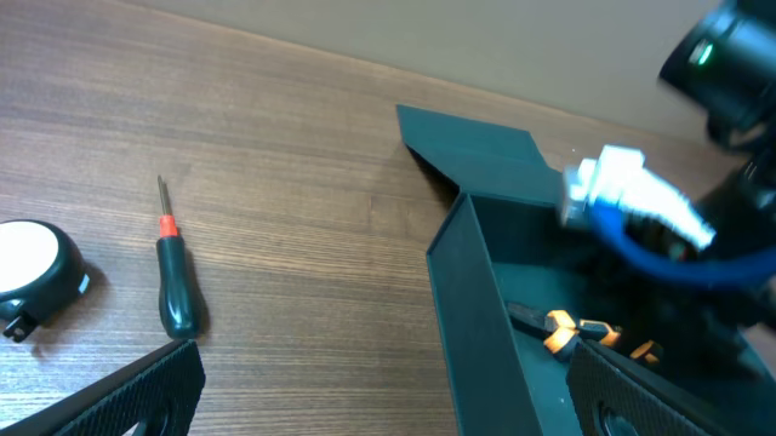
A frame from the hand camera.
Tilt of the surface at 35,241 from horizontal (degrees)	7
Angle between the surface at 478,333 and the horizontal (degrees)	90
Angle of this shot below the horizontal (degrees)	44
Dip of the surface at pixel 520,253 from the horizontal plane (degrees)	88
